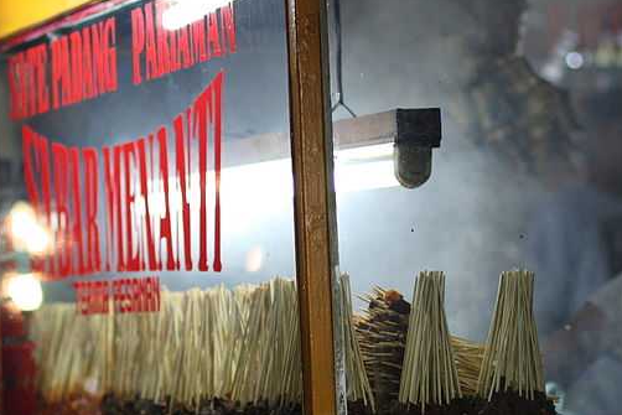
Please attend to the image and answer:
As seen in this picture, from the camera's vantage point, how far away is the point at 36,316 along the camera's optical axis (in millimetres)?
4764

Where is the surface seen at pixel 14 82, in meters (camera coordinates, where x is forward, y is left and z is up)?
(4.80, 0.97, 0.41)

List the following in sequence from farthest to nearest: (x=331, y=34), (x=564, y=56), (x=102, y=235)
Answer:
1. (x=564, y=56)
2. (x=102, y=235)
3. (x=331, y=34)

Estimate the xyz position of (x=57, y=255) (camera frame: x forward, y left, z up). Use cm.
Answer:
(461, 80, -15)

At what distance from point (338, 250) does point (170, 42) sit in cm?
90

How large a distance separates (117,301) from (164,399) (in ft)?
1.18

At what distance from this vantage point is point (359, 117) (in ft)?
11.7

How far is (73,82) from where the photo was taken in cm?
447

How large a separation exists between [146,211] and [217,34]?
0.61 meters

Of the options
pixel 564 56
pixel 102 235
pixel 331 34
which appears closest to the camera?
pixel 331 34

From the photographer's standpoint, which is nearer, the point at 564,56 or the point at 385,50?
the point at 385,50

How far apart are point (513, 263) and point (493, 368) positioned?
0.99ft

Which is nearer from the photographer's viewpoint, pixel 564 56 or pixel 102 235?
pixel 102 235

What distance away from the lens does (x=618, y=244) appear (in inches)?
207

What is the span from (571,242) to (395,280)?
57.1 inches

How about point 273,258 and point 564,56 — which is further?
point 564,56

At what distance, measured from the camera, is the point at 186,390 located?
404 centimetres

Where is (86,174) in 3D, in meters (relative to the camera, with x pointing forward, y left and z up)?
(4.44, 0.68, 0.10)

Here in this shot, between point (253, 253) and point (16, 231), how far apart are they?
4.41ft

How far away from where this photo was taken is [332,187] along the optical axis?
11.2 ft

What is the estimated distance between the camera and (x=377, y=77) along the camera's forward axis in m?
3.65

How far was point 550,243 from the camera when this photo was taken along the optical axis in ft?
14.8

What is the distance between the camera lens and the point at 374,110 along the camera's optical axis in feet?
11.9
